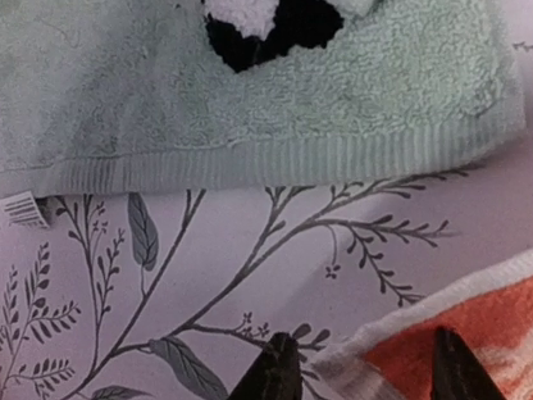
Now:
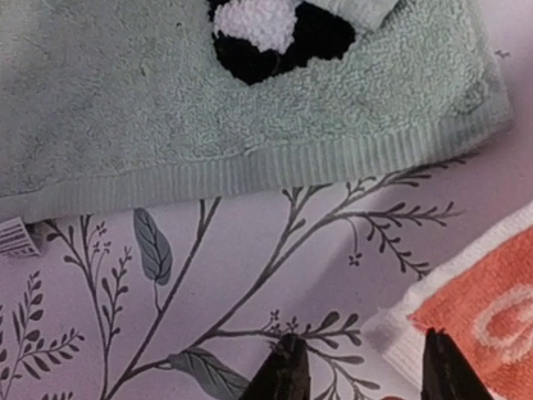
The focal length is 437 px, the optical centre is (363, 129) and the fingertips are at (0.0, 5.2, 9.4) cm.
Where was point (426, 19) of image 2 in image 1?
[426, 3]
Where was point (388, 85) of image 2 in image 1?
[379, 79]
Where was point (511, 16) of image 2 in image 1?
out of view
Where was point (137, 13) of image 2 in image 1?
out of view
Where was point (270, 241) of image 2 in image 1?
[249, 240]
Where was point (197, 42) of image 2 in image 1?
[194, 25]
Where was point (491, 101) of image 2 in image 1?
[503, 105]
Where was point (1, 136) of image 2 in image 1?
[24, 112]
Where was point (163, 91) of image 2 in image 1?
[159, 75]
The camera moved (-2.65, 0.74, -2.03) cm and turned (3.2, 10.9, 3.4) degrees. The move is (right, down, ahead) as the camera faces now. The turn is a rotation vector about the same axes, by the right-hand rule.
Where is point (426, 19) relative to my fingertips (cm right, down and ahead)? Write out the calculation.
Same point in image 1: (426, 3)
Lens distortion: small
Corrected for the turn = (426, 3) rotated by (-3.2, -10.9, -3.4) degrees = (335, 29)
Disparity in x = 335 - 426 = -91 px
Pixels from centre = 335 - 363 = -28 px
Depth = (focal length · move right - pixels from centre · move ahead) / disparity = (437 · (-2.65) - (-28) · (-2.03)) / (-91) = (-1158.05 - 56.84) / (-91) = -1214.89 / (-91) = 13.4 cm
Right of the camera = (x - centre x) · depth / focal length = (426 - 363) · 13.4 / 437 = 1.9 cm
Down from the camera = (y - centre y) · depth / focal length = (19 - 129) · 13.4 / 437 = -3.4 cm
From the fingertips = (right, down, depth) - fingertips = (1.9, -3.4, 13.4) - (0.0, 5.2, 9.4) = (1.9, -8.6, 4.0) cm
Between the fingers? no
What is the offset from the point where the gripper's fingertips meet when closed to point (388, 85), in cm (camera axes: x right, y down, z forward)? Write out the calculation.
Same point in image 1: (379, 79)
Lens distortion: small
Corrected for the turn = (379, 79) rotated by (-3.2, -10.9, -3.4) degrees = (293, 105)
Disparity in x = 293 - 388 = -95 px
Pixels from centre = 293 - 363 = -70 px
Depth = (focal length · move right - pixels from centre · move ahead) / disparity = (437 · (-2.65) - (-70) · (-2.03)) / (-95) = (-1158.05 - 142.1) / (-95) = -1300.15 / (-95) = 13.7 cm
Right of the camera = (x - centre x) · depth / focal length = (388 - 363) · 13.7 / 437 = 0.8 cm
Down from the camera = (y - centre y) · depth / focal length = (85 - 129) · 13.7 / 437 = -1.4 cm
From the fingertips = (right, down, depth) - fingertips = (0.8, -1.4, 13.7) - (0.0, 5.2, 9.4) = (0.8, -6.6, 4.3) cm
Between the fingers? no
